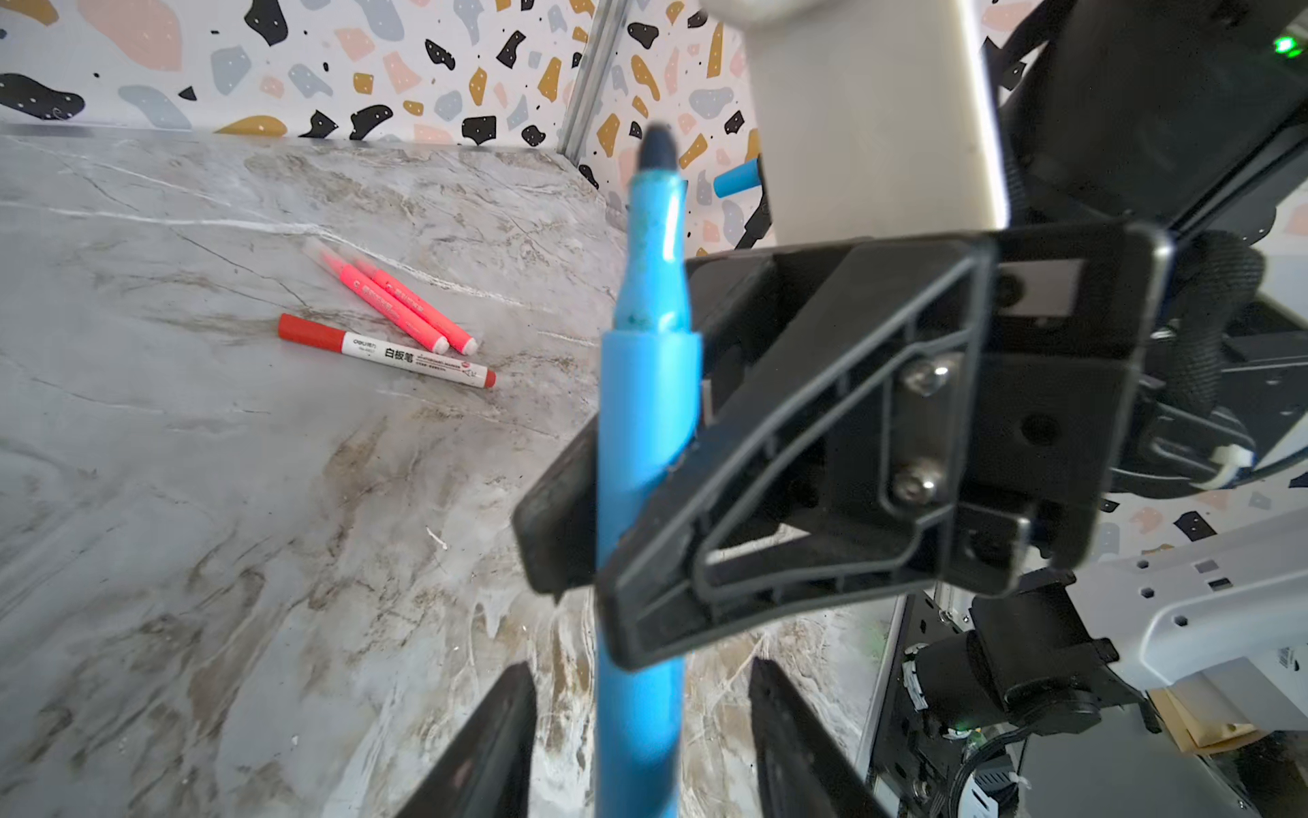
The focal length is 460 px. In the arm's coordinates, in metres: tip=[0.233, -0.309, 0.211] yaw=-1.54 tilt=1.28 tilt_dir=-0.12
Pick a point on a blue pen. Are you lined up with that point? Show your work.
Blue pen: pixel (646, 425)
Spot straight below the gripper: (647, 685)
Error right in the image ≈ -0.024 m
Error up in the image ≈ 0.017 m
Image right, in the arm's axes = (cos(yaw), sin(yaw)) = (cos(-1.54), sin(-1.54)) = (0.031, -1.000)
Image up, in the arm's axes = (-sin(yaw), cos(yaw)) = (1.000, 0.031)
Move = error right × image right + error up × image up = -0.024 × (0.031, -1.000) + 0.017 × (1.000, 0.031) = (0.016, 0.025) m
Target = tip + move = (0.233, -0.309) + (0.016, 0.025) = (0.249, -0.284) m
Distance to move = √(0.016² + 0.025²) = 0.030 m
Lined up (within 0.02 m)? 0.030 ≥ 0.02, so no
